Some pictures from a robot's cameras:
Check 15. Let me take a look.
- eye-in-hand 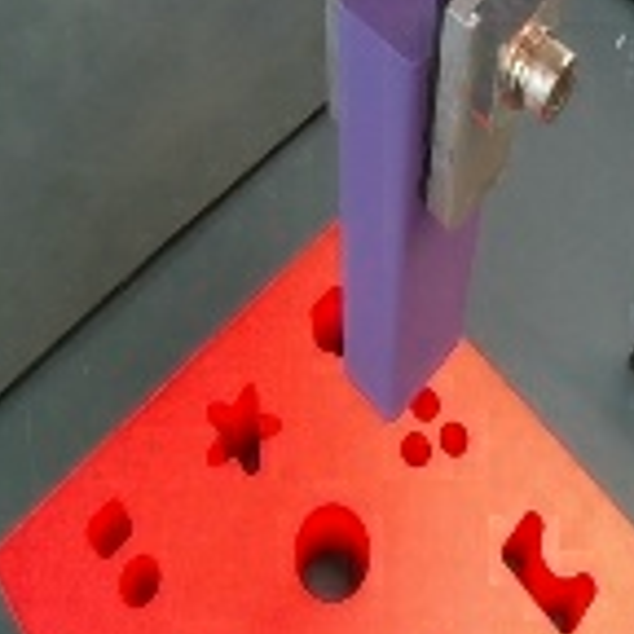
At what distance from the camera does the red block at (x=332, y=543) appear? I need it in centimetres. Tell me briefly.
About 36.2 cm.
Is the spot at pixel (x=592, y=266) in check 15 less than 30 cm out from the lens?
No
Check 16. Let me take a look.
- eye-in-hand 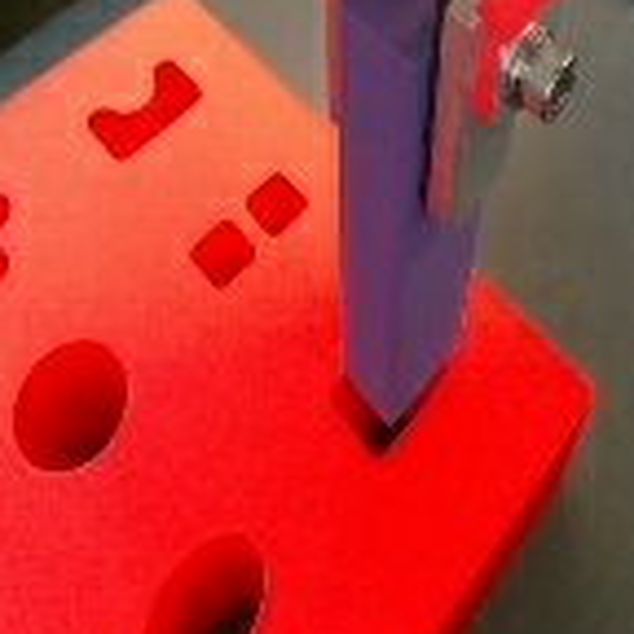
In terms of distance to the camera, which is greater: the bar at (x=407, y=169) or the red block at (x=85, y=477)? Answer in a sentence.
The red block is further.
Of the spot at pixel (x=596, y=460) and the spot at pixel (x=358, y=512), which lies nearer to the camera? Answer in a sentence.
That would be the spot at pixel (x=358, y=512).
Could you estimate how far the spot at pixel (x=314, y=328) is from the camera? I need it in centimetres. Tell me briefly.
Roughly 23.3 cm from the viewpoint.
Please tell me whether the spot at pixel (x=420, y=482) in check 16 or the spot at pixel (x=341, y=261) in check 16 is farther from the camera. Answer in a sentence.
The more distant is the spot at pixel (x=420, y=482) in check 16.
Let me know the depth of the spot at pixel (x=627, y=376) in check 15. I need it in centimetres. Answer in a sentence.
It's about 41.9 cm away.
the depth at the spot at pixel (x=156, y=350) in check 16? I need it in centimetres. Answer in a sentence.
Its depth is about 23.3 cm.
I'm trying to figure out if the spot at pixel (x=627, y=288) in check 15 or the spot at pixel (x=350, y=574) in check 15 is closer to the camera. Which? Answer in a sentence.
I'd say the spot at pixel (x=350, y=574) in check 15.
